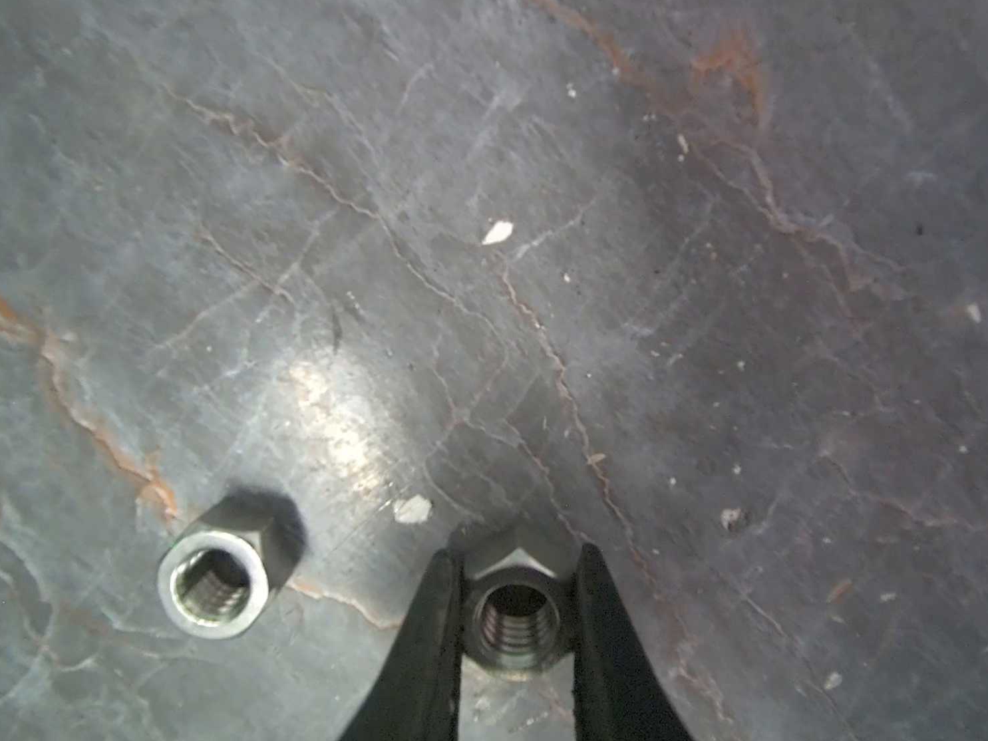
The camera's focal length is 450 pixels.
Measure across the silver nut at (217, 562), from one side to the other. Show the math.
True size ≈ 2.1 cm
Opposite edges: (181, 534), (268, 602)
Size in the image = √((268 − 181)² + (602 − 534)²) = 110 px
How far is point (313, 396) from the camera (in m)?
0.096
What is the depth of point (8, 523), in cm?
9.6
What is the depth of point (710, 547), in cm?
10.2
